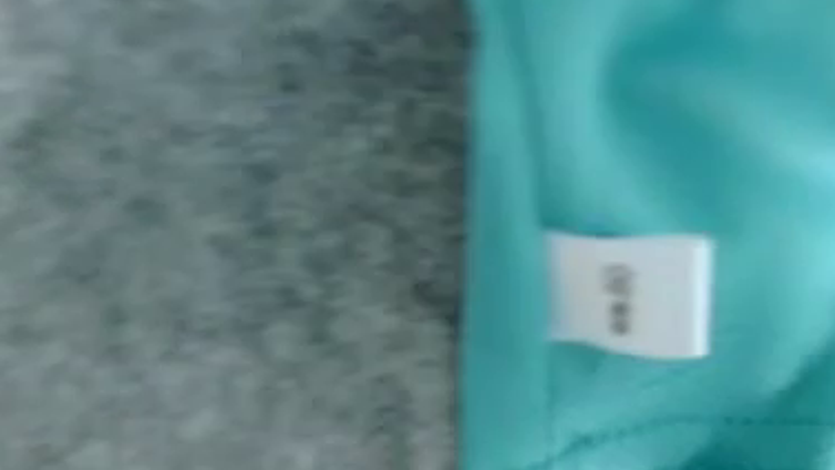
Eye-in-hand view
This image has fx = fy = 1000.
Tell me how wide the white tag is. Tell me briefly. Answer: About 1.4 cm.
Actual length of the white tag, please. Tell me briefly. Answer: I'd guess 2.0 cm.
